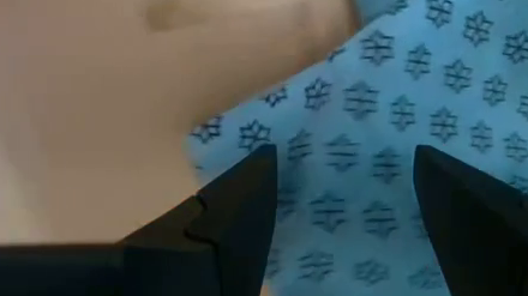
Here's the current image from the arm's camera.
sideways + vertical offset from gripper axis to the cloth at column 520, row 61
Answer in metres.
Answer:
The in-plane displacement from the gripper axis to the cloth at column 520, row 61 amounts to 0.054 m right and 0.023 m up.
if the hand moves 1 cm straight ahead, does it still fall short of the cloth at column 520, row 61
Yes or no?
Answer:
yes
